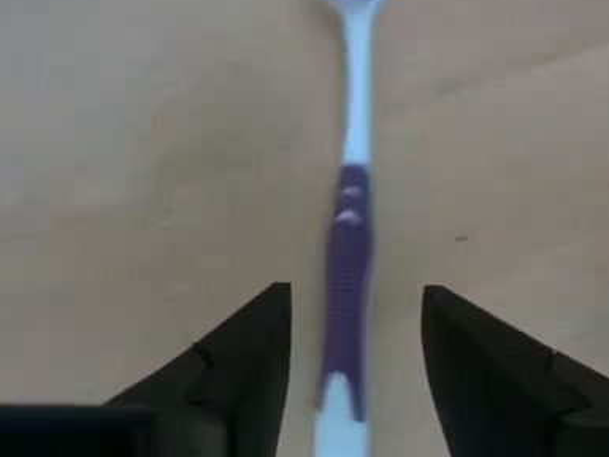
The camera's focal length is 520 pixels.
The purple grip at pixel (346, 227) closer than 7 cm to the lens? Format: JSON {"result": false}
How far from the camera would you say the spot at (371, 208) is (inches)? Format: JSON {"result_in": 5.1}
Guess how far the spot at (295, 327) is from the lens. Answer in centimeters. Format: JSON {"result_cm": 13.2}
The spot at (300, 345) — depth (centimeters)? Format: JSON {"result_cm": 13.3}
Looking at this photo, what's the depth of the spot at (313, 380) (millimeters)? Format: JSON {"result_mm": 135}
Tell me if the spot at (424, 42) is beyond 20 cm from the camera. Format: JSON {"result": false}
